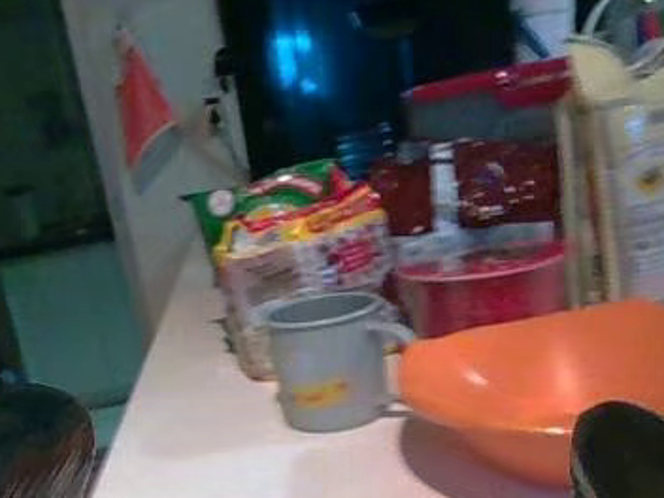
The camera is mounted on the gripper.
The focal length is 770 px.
If the photo were mistakenly rotated 180 degrees and then flipped top-to-bottom, which side of centre would the bowl at <583, 383> be on, right or left? left
If someone looks at a mirrored copy of this photo, which side, left or right, should they search for the bowl at <583, 383>? left
